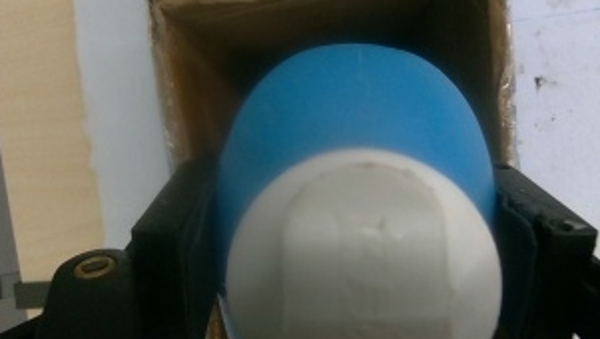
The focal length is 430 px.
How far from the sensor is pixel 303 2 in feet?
0.448

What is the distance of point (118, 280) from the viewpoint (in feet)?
0.215

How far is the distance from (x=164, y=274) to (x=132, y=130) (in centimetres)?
25.7

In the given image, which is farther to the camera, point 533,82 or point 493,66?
point 533,82

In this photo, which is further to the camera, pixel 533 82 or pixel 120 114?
pixel 120 114

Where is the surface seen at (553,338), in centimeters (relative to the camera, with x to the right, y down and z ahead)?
(4.5, 3.0, 7.7)

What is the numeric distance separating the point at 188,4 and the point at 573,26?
253 millimetres

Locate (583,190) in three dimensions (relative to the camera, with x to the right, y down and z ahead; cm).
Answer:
(18.0, 1.3, 27.5)

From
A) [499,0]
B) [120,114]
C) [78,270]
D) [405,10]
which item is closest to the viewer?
[78,270]

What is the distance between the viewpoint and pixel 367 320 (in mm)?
57

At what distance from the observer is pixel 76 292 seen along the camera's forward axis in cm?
6.3

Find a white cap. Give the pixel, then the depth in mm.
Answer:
(365,274), 57 mm

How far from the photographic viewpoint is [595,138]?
27.1 centimetres

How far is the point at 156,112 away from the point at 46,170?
0.104 metres

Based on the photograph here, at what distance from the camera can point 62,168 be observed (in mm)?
326

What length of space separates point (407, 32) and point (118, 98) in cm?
20.9

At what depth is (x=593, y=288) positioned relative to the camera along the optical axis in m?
0.071

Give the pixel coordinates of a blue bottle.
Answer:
[353, 124]

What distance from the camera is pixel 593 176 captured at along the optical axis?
0.274m
